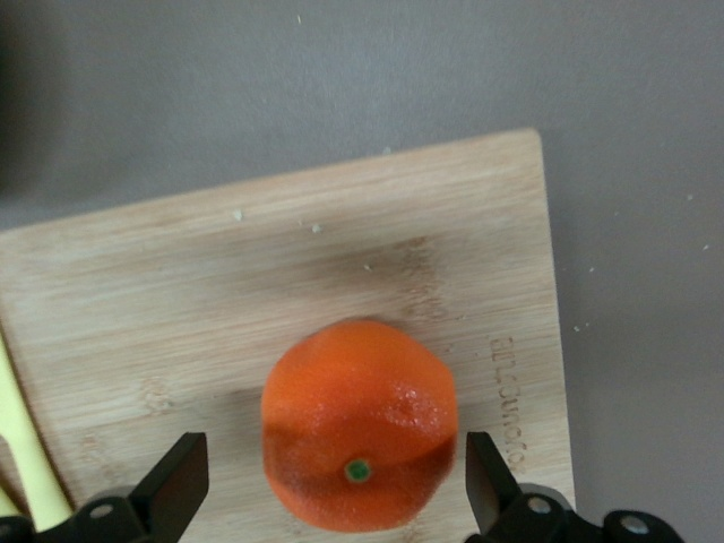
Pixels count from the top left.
In this image, is point 518,465 over 390 mm away from the camera?
no
what is the distance from camera to point 585,402 minus the distance to point 653,22
Answer in mm.
About 35 mm.
From the camera, how far is point 76,342? Answer in mm.
Around 184 mm.
